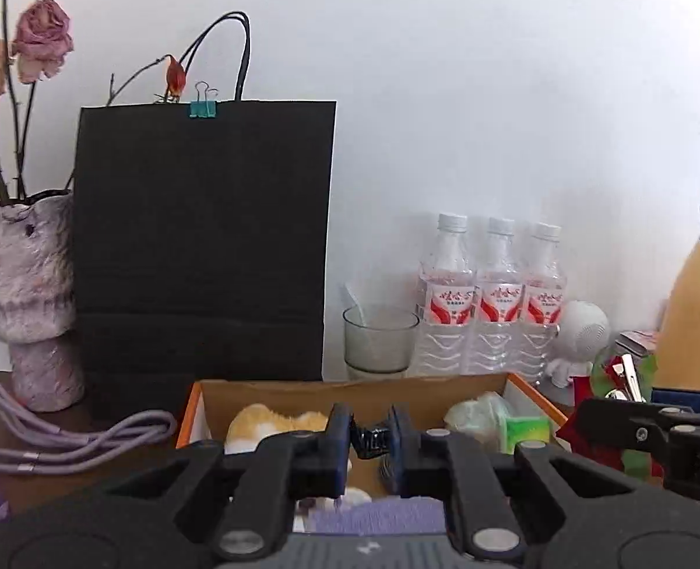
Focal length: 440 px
How far does point <460, 339> sit from point <625, 60>?
A. 98 cm
B. 46 cm
C. 67 cm
D. 143 cm
B
Report the depth value at point <94, 184>.
A. 370 cm
B. 168 cm
C. 35 cm
D. 76 cm
C
Depth estimate for point <425, 401>, please.
A. 26 cm
B. 43 cm
B
What's the camera's distance to point <612, 85>?
A. 73 cm
B. 47 cm
B
Estimate depth: point <460, 339>.
A. 102 cm
B. 49 cm
B
Which is the more distant of point <417, 418> and point <623, 183>?
A. point <623, 183>
B. point <417, 418>
A
Say the depth of point <625, 60>.
A. 10 cm
B. 22 cm
C. 46 cm
C
What's the spatial distance between point <425, 401> and point <417, 418> (cm)?
2 cm
